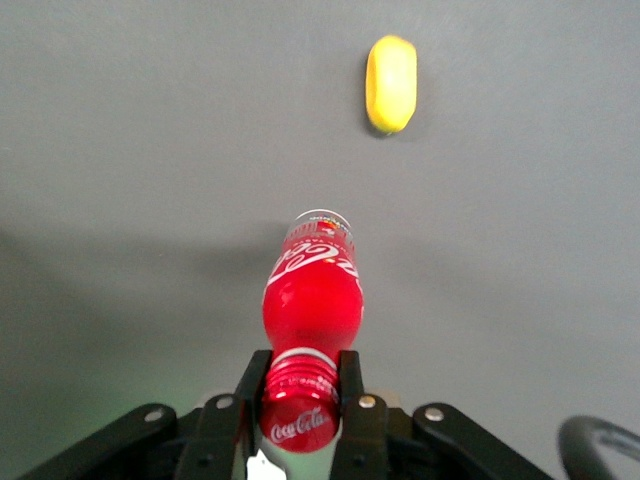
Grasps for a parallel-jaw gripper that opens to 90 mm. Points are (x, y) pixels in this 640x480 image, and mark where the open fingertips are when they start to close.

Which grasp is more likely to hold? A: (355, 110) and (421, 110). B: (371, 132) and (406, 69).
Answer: A

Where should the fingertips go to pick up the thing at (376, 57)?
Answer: [[355, 89], [421, 86]]

